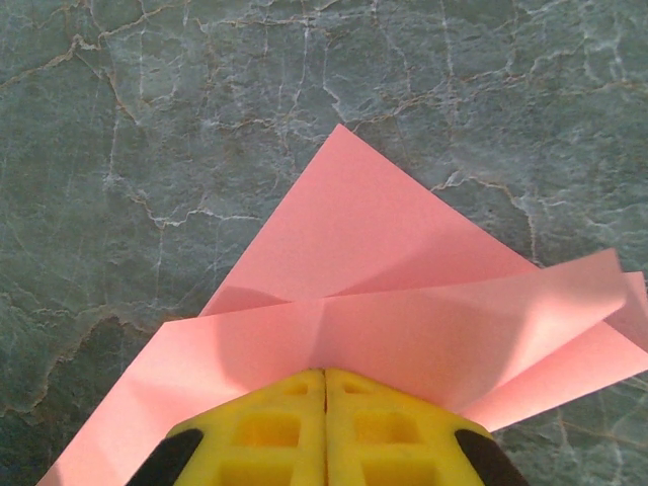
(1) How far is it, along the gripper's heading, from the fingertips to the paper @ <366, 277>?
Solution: 1.0 centimetres
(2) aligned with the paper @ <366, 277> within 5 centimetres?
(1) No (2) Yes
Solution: 2
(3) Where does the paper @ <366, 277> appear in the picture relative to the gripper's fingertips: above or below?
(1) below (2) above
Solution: 2
